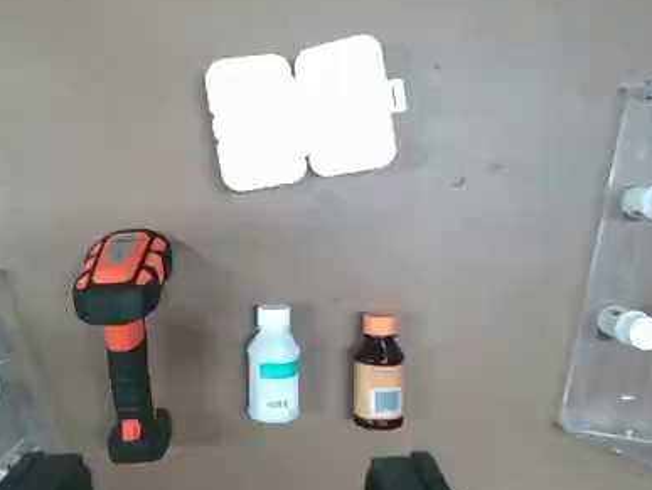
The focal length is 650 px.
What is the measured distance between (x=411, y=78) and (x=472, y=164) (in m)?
0.092

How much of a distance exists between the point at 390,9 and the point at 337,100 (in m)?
0.096

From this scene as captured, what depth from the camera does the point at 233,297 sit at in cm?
58.9

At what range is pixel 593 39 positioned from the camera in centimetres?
57.8

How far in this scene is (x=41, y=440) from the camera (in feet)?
1.949

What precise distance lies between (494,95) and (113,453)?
444 millimetres

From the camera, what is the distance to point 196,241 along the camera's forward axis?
58.2cm

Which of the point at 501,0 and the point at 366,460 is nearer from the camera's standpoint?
the point at 501,0

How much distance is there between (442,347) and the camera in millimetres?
602

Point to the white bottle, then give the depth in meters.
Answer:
[270,364], 0.553 meters

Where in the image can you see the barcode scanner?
[123,342]

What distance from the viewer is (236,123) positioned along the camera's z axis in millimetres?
544

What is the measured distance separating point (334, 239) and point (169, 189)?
15.4cm

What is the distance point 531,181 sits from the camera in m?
0.589

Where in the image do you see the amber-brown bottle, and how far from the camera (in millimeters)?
(379, 374), 559 millimeters

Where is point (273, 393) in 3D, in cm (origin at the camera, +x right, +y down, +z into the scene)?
(-4.6, 12.8, 55.5)

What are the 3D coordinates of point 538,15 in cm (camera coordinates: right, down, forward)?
(17.9, -19.4, 57.3)

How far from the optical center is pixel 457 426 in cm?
61.0
